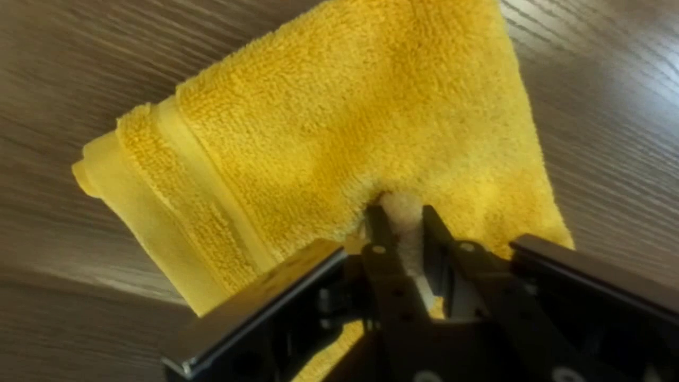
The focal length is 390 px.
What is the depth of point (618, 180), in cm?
21.1
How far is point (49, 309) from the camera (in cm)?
18.2
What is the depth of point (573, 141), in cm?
19.9
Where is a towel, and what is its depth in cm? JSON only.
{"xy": [366, 104], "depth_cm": 16.2}
